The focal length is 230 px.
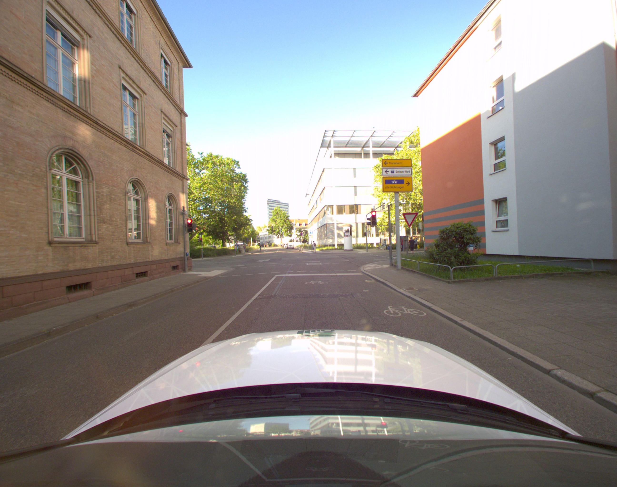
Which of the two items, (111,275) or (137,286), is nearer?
(111,275)

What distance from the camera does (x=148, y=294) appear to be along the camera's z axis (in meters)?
7.93

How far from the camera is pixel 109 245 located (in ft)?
27.8

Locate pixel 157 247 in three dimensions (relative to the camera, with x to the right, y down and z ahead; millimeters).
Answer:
(-7784, 263, 11557)

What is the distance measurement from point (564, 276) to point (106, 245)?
15.5 meters

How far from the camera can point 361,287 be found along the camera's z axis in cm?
802

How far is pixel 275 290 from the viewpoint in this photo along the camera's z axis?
7631 millimetres

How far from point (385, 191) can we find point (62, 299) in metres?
12.2

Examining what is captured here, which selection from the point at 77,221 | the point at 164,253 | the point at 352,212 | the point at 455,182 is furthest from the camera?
the point at 352,212

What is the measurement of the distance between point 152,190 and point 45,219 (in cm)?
546

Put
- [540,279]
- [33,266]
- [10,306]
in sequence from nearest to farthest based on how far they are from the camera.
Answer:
1. [10,306]
2. [33,266]
3. [540,279]

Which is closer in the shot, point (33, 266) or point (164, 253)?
point (33, 266)

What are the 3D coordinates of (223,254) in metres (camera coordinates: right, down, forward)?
(-13.93, 1.90, 36.10)

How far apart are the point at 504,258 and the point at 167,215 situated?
17650mm

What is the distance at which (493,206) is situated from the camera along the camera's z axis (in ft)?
37.3

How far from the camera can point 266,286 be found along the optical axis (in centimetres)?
842

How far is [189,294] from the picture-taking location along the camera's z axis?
8.13 meters

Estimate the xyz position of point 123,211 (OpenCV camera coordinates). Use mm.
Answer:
(-7568, -1202, 9231)

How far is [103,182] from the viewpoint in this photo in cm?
837

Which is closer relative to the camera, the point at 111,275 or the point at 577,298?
the point at 577,298

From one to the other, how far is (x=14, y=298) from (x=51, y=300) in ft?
2.68

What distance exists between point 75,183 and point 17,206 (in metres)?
2.49

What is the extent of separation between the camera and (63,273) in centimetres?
669
